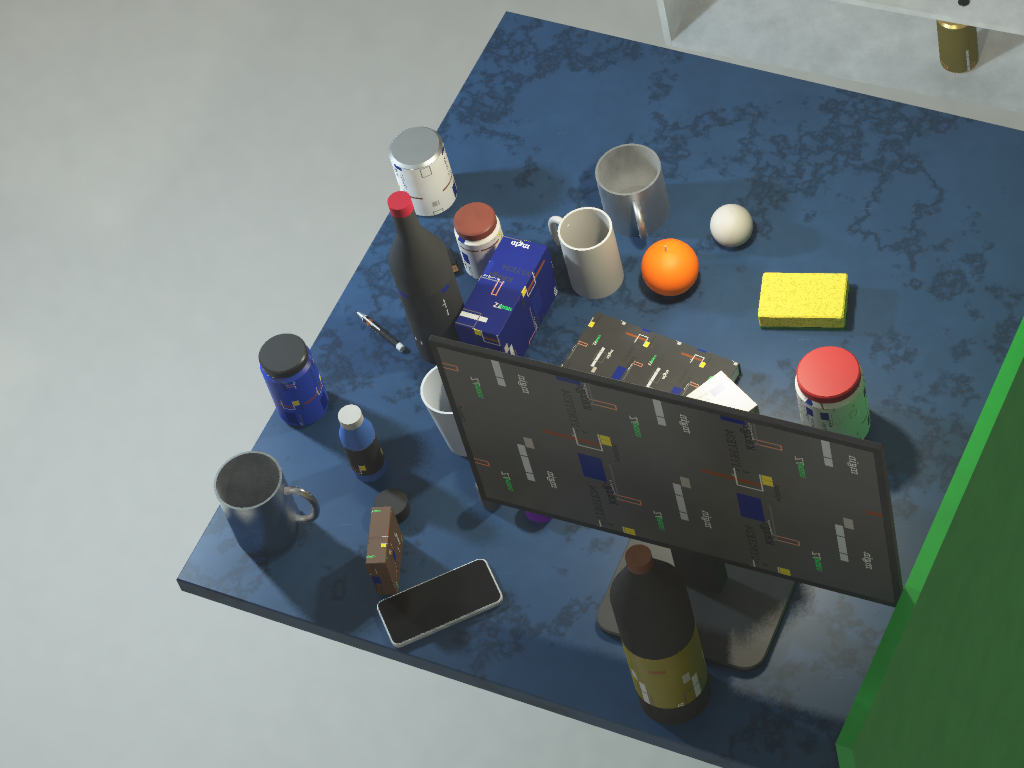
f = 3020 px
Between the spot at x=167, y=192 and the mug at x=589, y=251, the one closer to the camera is the mug at x=589, y=251.
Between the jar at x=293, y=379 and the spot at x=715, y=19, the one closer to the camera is the jar at x=293, y=379.
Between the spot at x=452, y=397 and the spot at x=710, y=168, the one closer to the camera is the spot at x=452, y=397.
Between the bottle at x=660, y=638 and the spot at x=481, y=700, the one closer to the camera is the bottle at x=660, y=638.
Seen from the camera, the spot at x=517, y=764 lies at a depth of 4.57m.
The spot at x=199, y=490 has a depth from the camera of 4.97m.
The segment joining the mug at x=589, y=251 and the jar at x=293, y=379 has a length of 0.42m.
